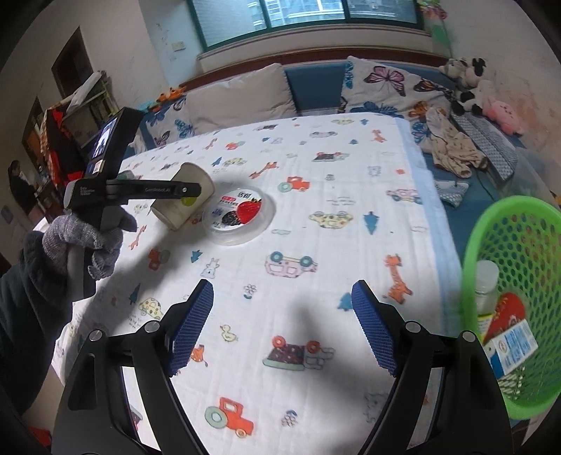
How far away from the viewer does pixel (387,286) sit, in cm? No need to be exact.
18 cm
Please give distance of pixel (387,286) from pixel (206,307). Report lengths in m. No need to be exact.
0.15 m
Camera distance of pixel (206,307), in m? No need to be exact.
0.10 m
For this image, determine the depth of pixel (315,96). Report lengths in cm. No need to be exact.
100 cm
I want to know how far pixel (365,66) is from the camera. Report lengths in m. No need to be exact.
0.79 m
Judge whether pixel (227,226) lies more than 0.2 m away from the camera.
Yes
